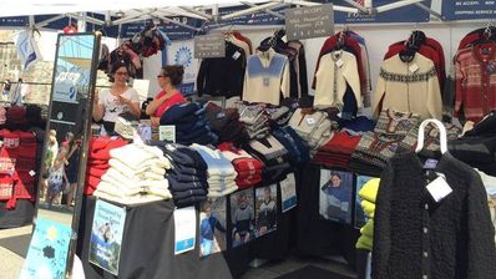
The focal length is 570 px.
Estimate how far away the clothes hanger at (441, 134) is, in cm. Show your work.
Edge pixels: (440, 120), (440, 153)
Real size ≈ 14.0 cm
Size in the image = 153 − 120 = 33 px
Distance = focal length × real size / size in the image = 570 × 14.0 / 33 = 241.8 cm
